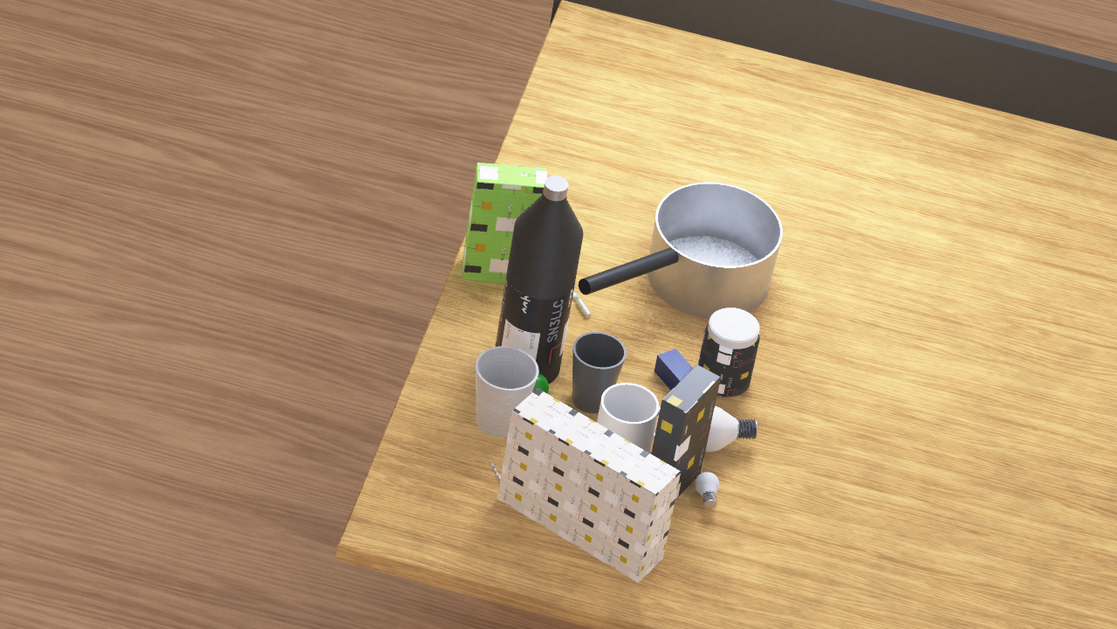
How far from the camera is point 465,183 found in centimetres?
686.3

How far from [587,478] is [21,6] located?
2.432 m

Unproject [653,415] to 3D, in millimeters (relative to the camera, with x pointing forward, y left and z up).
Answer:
(5108, -119, -127)

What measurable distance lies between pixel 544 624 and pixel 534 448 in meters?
1.192

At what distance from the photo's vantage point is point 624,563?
4.995 meters

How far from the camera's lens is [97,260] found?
6604 millimetres

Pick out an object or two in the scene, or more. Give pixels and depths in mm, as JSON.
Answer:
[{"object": "bulb", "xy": [708, 488], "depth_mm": 5101}]

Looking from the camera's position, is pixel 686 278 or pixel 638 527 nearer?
pixel 638 527

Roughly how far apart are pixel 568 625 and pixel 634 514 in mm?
1227

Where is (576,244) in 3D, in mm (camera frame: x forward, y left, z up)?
(5089, -22, 88)

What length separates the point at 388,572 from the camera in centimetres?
499.4

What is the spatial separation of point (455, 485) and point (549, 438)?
0.183m

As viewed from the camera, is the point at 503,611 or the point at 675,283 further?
the point at 503,611

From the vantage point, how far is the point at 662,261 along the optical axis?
5.300 metres

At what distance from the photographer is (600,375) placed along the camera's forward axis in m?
5.153

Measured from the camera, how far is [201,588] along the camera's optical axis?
240.16 inches

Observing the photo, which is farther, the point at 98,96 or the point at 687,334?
the point at 98,96

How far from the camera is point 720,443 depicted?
5154mm
